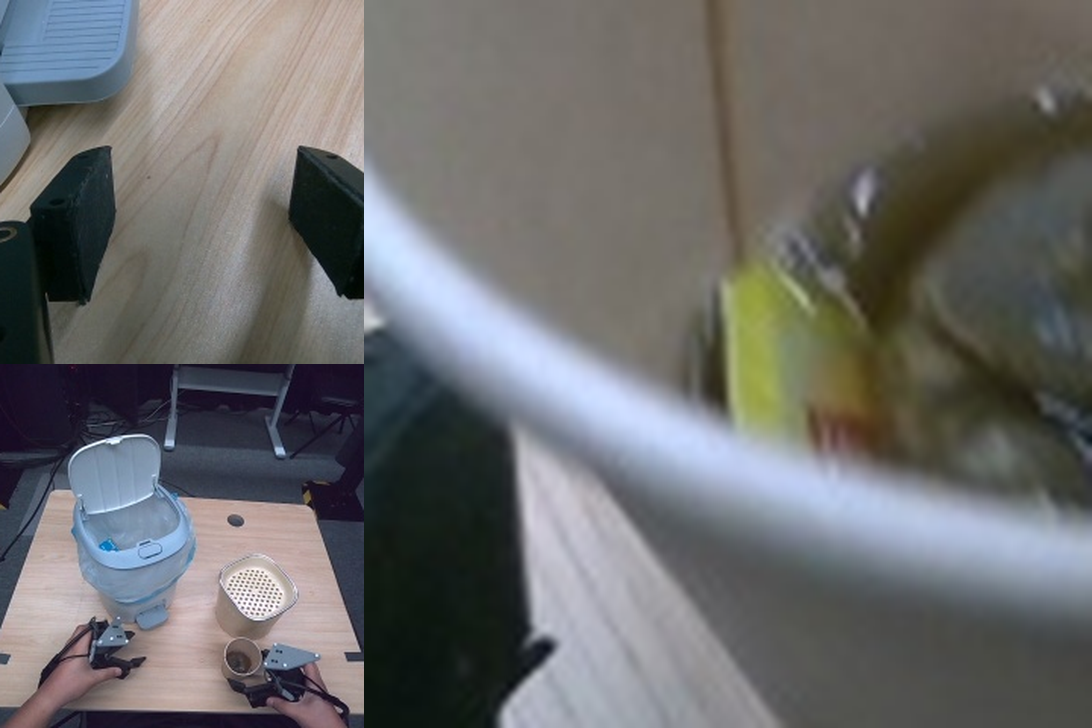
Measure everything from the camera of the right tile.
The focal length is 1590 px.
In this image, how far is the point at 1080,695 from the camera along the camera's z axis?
51mm

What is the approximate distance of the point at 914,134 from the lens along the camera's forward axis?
4.28 inches

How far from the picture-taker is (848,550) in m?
0.047

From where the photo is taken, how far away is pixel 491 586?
0.090m

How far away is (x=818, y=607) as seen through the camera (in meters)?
0.053

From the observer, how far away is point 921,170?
0.108 m

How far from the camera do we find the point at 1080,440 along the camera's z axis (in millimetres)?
96

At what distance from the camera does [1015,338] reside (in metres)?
0.098
